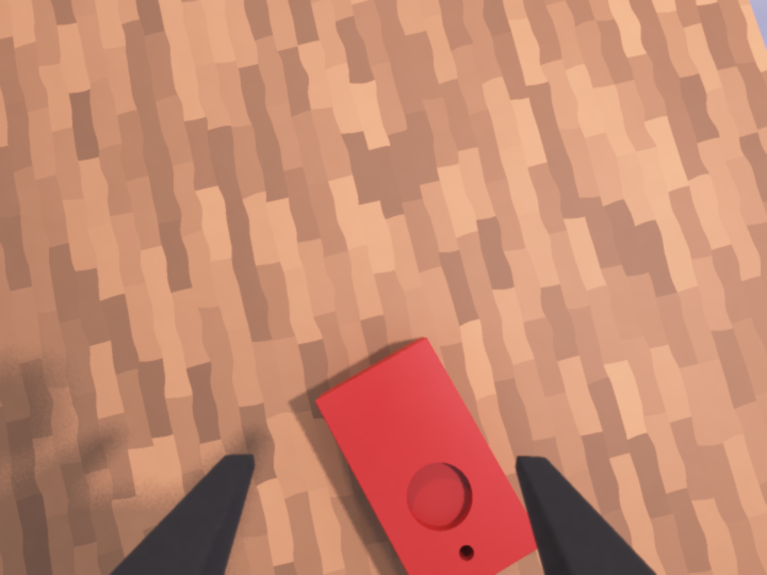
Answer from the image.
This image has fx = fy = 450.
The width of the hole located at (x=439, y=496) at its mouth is 30 mm.
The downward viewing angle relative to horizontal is 84°.
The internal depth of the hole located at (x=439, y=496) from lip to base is 6 mm.
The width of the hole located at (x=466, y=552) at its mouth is 7 mm.
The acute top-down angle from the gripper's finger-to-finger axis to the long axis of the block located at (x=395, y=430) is 60°.
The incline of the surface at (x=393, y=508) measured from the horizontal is 0°.
